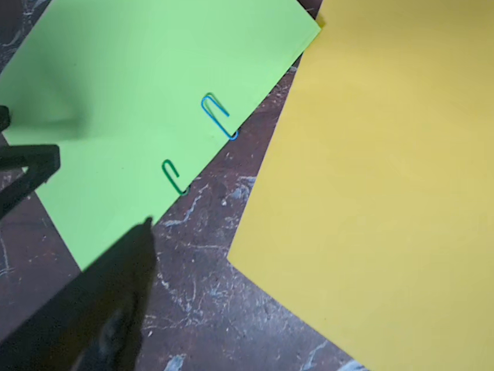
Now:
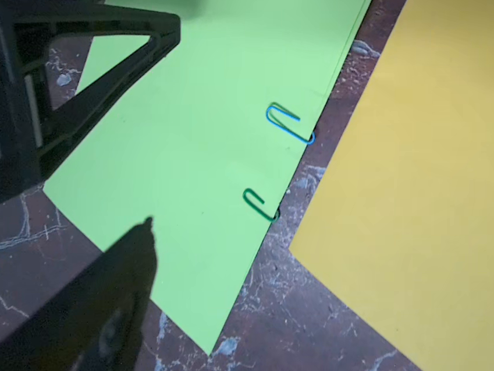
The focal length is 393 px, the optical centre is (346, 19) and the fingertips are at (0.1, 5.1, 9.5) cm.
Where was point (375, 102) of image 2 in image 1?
[296, 111]
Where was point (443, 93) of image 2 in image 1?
[352, 97]
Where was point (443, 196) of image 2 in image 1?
[359, 188]
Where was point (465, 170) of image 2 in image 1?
[376, 161]
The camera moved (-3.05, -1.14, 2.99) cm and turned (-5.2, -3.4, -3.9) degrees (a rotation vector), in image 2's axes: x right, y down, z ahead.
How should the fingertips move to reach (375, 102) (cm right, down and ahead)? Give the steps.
In image 1: (296, 111)
Lens distortion: small
Corrected for the turn = (296, 111) rotated by (5.2, 3.4, 3.9) degrees = (315, 71)
Parallax in x = 315 - 375 = -60 px
Pixels from centre = 315 - 346 = -31 px
Depth = (focal length * move right - pixels from centre * move ahead) / parallax = (393 * (-3.05) - (-31) * 2.99) / (-60) = (-1198.65 - (-92.69)) / (-60) = -1105.96 / (-60) = 18.4 cm
Right of the camera: about 1.3 cm
Down from the camera: about 3.6 cm
Offset = (right, down, depth) - fingertips = (1.3, 3.6, 18.4) - (0.1, 5.1, 9.5) = (1.2, -1.5, 8.9) cm
If I closed now, would that point be between the fingertips? no
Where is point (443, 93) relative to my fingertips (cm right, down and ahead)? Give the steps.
In image 1: (352, 97)
Lens distortion: small
Corrected for the turn = (352, 97) rotated by (5.2, 3.4, 3.9) degrees = (371, 62)
Parallax in x = 371 - 443 = -72 px
Pixels from centre = 371 - 346 = 25 px
Depth = (focal length * move right - pixels from centre * move ahead) / parallax = (393 * (-3.05) - 25 * 2.99) / (-72) = (-1198.65 - 74.75) / (-72) = -1273.4 / (-72) = 17.7 cm
Right of the camera: about 4.3 cm
Down from the camera: about 3.1 cm
Offset = (right, down, depth) - fingertips = (4.3, 3.1, 17.7) - (0.1, 5.1, 9.5) = (4.2, -2.0, 8.2) cm
If I closed now, would that point be between the fingertips? no
